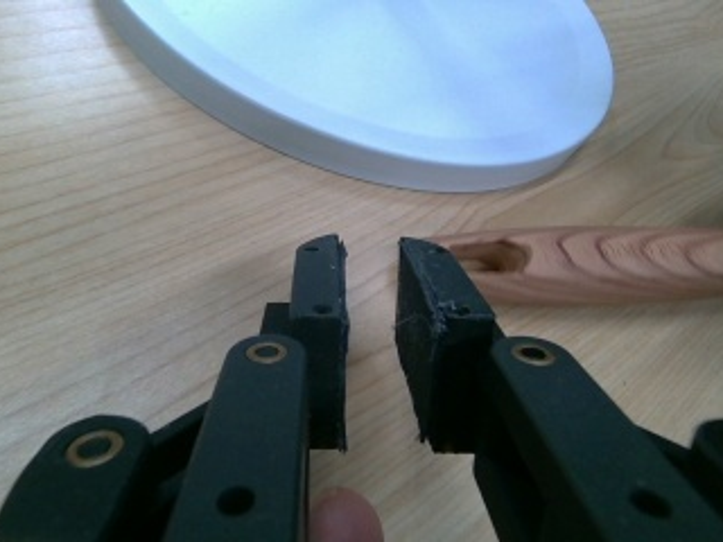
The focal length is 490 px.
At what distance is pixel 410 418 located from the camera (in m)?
0.110

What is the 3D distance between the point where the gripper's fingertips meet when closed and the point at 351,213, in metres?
0.029

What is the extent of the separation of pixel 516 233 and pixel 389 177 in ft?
0.124

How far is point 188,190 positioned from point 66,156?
0.098 ft

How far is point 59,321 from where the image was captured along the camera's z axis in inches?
3.69

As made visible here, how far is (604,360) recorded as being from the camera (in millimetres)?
139

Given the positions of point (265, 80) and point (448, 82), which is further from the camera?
point (448, 82)

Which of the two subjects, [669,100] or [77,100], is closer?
[77,100]

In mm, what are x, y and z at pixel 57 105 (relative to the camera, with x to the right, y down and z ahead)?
(-78, -43, 119)

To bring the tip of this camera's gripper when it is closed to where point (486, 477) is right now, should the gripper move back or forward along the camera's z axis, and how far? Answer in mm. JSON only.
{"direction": "back", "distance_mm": 38}

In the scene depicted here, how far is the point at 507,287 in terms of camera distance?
12.9 centimetres

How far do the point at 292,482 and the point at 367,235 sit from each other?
0.089 meters

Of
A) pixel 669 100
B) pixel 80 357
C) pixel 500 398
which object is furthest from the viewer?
pixel 669 100

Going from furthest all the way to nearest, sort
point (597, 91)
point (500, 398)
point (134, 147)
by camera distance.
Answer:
point (597, 91), point (134, 147), point (500, 398)

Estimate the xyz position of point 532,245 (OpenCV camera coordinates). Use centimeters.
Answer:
(4.4, -0.7, 13.3)

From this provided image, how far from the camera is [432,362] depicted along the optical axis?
0.076 metres

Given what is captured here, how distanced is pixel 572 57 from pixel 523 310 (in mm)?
123

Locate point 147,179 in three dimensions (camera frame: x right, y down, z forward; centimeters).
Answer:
(-5.3, -2.3, 11.8)

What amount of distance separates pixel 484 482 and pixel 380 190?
0.088 meters

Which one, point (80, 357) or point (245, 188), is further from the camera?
point (245, 188)

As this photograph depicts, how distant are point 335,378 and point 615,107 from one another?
0.644ft

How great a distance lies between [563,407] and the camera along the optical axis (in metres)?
0.062

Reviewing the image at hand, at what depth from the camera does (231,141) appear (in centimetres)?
13.3

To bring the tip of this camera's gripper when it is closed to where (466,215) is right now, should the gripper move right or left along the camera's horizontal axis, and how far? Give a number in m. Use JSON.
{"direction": "right", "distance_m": 0.031}

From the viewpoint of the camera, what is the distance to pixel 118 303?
10.0 centimetres

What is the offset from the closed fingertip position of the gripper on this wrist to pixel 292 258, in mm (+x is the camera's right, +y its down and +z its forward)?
(-18, -5, 9)

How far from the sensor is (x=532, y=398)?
0.063 meters
